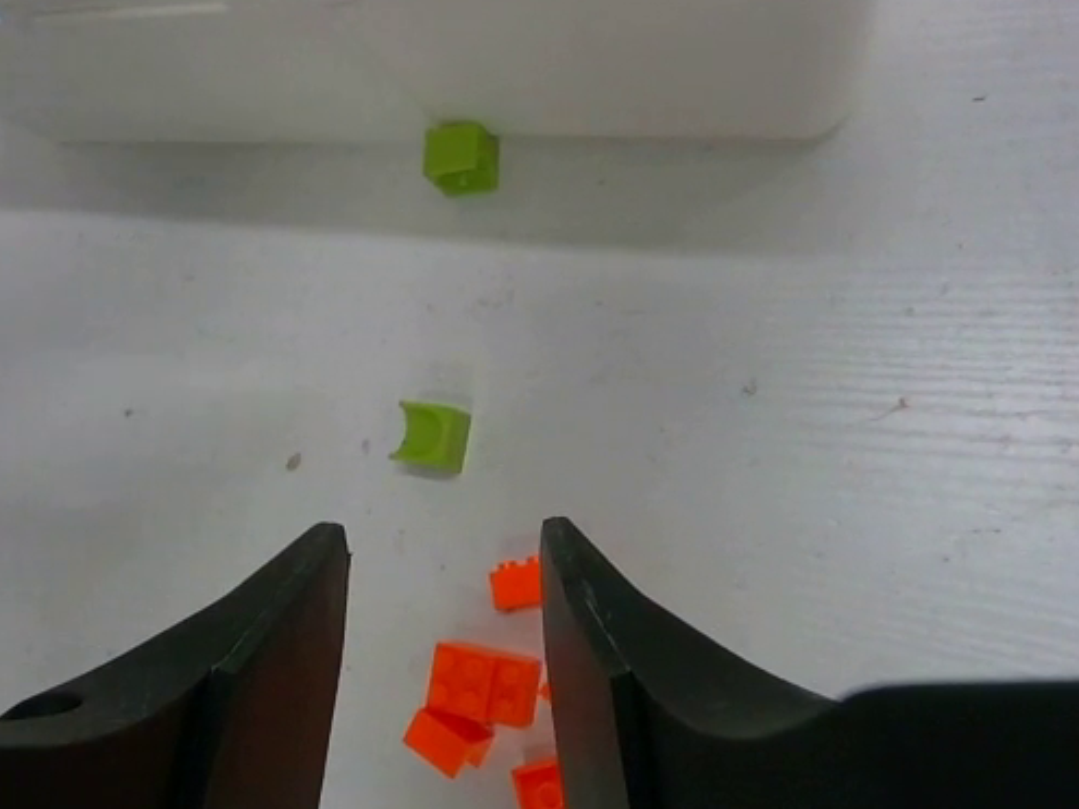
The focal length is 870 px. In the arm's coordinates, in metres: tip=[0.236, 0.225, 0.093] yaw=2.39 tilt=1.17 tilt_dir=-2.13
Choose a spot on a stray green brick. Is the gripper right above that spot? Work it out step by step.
Stray green brick: pixel (461, 149)
Spot straight below the gripper: (577, 572)
Error right in the image ≈ -0.021 m
Error up in the image ≈ 0.112 m
Image right, in the arm's axes = (cos(yaw), sin(yaw)) = (cos(2.39), sin(2.39)) = (-0.731, 0.683)
Image up, in the arm's axes = (-sin(yaw), cos(yaw)) = (-0.683, -0.731)
Move = error right × image right + error up × image up = -0.021 × (-0.731, 0.683) + 0.112 × (-0.683, -0.731) = (-0.061, -0.096) m
Target = tip + move = (0.236, 0.225) + (-0.061, -0.096) = (0.175, 0.129) m
Distance to move = √((-0.061)² + (-0.096)²) = 0.114 m
Lined up (within 0.02 m)? 0.114 ≥ 0.02, so no
